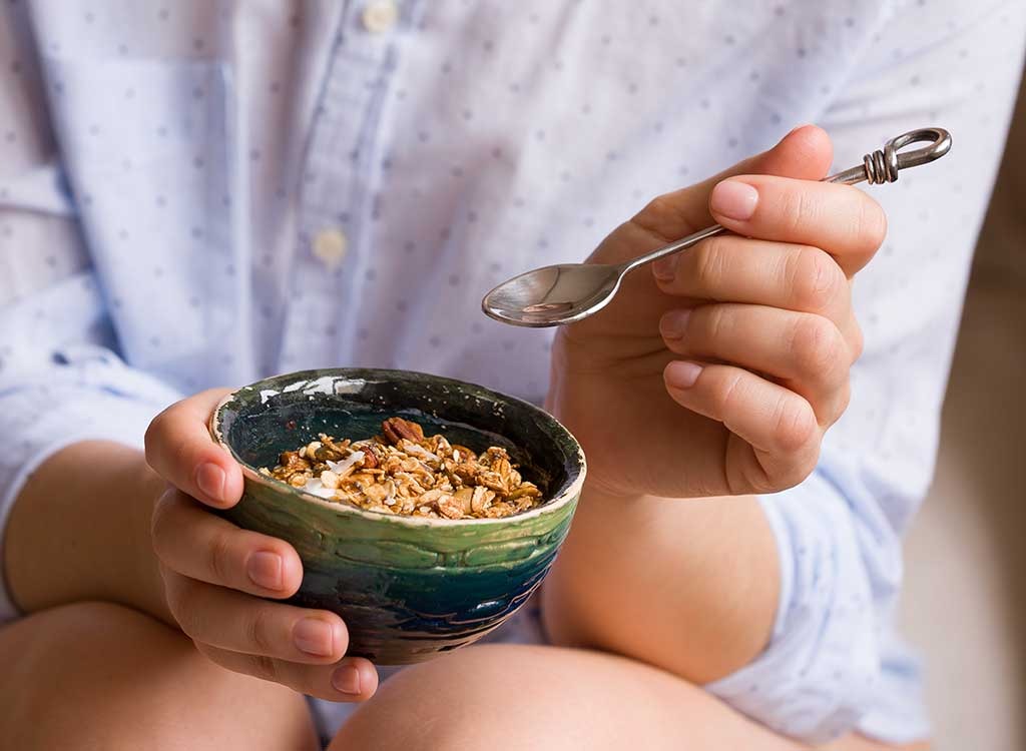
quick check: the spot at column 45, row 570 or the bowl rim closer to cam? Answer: bowl rim
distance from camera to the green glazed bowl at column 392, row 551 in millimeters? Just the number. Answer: 485
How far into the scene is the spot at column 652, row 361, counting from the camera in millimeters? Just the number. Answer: 610
